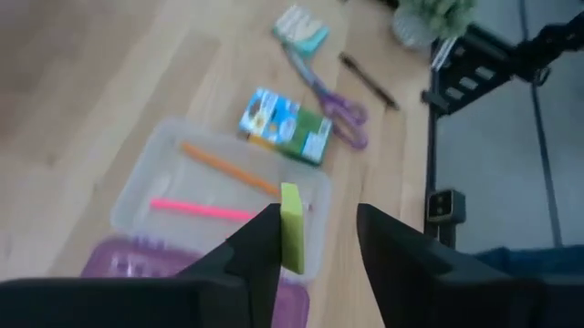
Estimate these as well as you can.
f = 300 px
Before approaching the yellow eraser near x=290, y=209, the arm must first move 1.1cm to the left and 0.6cm up.
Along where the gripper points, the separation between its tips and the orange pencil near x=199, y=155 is 24.0cm.
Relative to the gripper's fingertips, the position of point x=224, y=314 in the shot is lower.
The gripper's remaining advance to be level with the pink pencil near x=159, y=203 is 18.7cm.
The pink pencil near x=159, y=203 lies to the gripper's left.
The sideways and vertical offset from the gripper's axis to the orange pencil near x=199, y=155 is 12.4cm to the left and 5.2cm down.
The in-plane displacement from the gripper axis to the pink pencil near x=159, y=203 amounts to 15.6cm to the left and 9.0cm down.
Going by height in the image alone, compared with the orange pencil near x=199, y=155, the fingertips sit lower.
